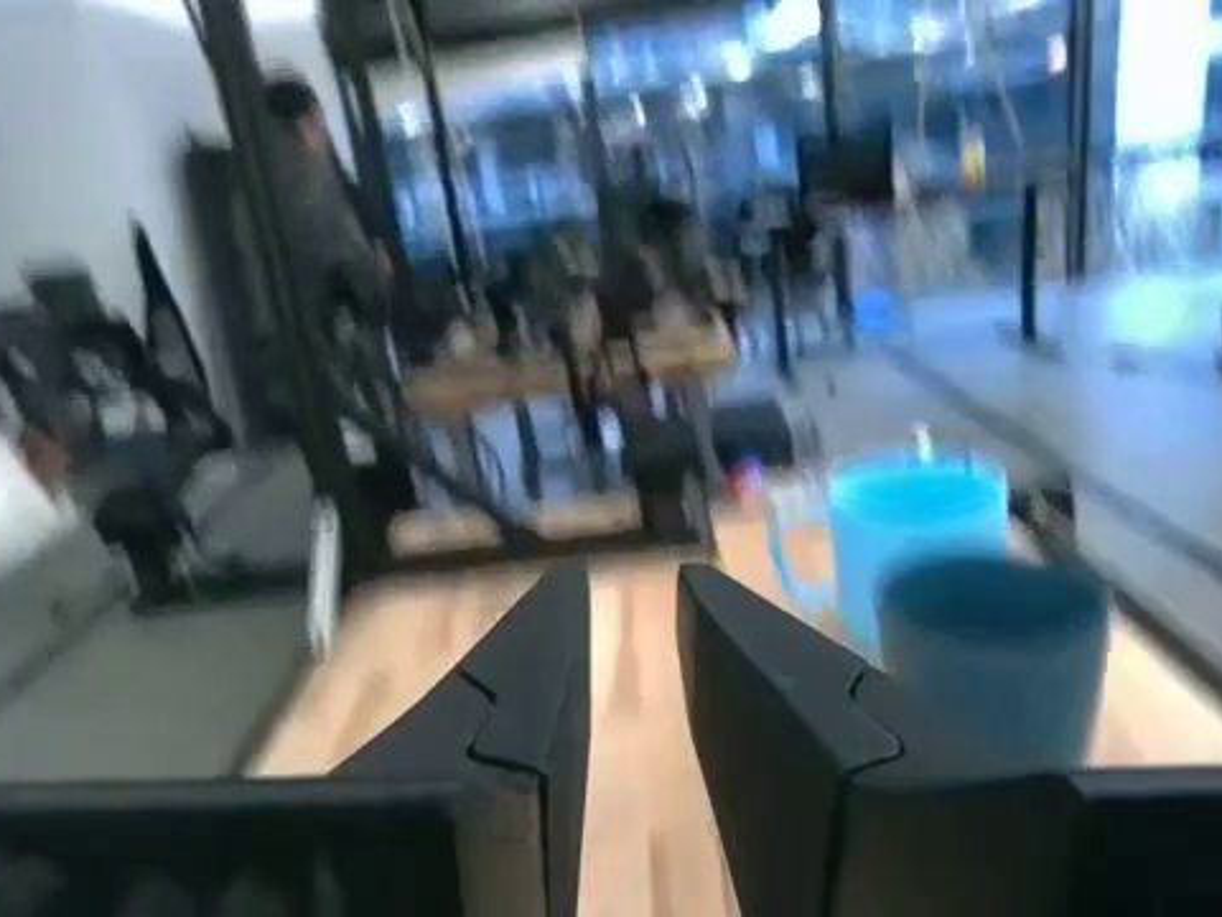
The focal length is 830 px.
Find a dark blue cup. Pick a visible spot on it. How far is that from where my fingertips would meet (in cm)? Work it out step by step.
Where the fingertips would meet: pixel (657, 600), depth ≈ 10.9 cm
Dark blue cup: pixel (994, 622), depth ≈ 32.7 cm
Forward = object depth - fingertip depth = 32.7 - 10.9 = 21.8 cm
Right of the fingertips ≈ 15.5 cm
Down from the fingertips ≈ 4.6 cm
Total distance = sqrt(forward^2 + right^2 + down^2) = sqrt(21.8^2 + 15.5^2 + 4.6^2) = 27.1 cm
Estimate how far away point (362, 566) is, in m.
0.964
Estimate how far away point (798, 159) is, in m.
4.090
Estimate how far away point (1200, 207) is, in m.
4.559
